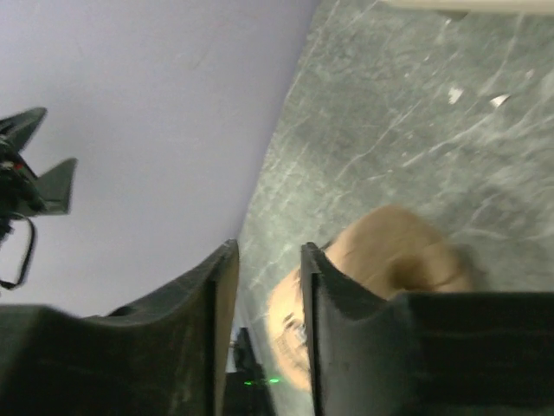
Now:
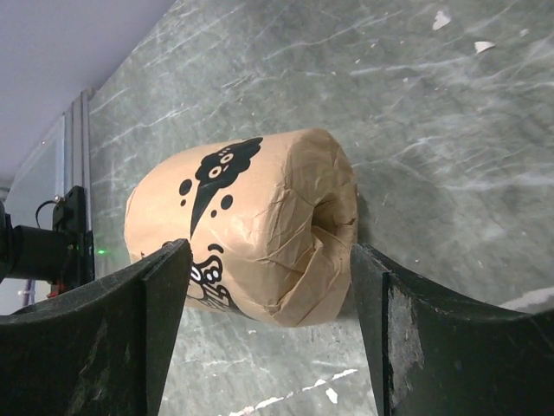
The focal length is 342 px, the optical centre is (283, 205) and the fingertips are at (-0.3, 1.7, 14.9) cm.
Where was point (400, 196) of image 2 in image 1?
[488, 261]
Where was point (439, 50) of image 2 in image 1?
[464, 119]
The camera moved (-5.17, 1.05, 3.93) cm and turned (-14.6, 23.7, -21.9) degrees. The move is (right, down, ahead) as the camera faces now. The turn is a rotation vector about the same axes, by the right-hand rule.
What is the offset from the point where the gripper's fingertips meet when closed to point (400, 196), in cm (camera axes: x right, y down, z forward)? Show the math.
Same point in image 1: (488, 261)
Lens distortion: small
Without the rotation = (488, 261) rotated by (14.6, -23.7, 21.9) degrees = (312, 210)
Disparity in x = 312 - 400 = -88 px
Pixels from centre = 312 - 283 = 29 px
Depth = (focal length * move right - pixels from centre * move ahead) / disparity = (342 * (-5.17) - 29 * 3.93) / (-88) = (-1768.14 - 113.97) / (-88) = -1882.11 / (-88) = 21.4 cm
Right of the camera = (x - centre x) * depth / focal length = (400 - 283) * 21.4 / 342 = 7.3 cm
Down from the camera = (y - centre y) * depth / focal length = (196 - 205) * 21.4 / 342 = -0.6 cm
Offset = (right, down, depth) - fingertips = (7.3, -0.6, 21.4) - (-0.3, 1.7, 14.9) = (7.6, -2.3, 6.5) cm
Between the fingers? no
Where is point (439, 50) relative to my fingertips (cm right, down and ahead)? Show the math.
Same point in image 1: (464, 119)
Lens distortion: small
Without the rotation = (464, 119) rotated by (14.6, -23.7, 21.9) degrees = (350, 85)
Disparity in x = 350 - 439 = -89 px
Pixels from centre = 350 - 283 = 67 px
Depth = (focal length * move right - pixels from centre * move ahead) / disparity = (342 * (-5.17) - 67 * 3.93) / (-89) = (-1768.14 - 263.31) / (-89) = -2031.45 / (-89) = 22.8 cm
Right of the camera ~ 10.5 cm
Down from the camera ~ -10.5 cm
Offset = (right, down, depth) - fingertips = (10.5, -10.5, 22.8) - (-0.3, 1.7, 14.9) = (10.8, -12.2, 7.9) cm
Between the fingers? no
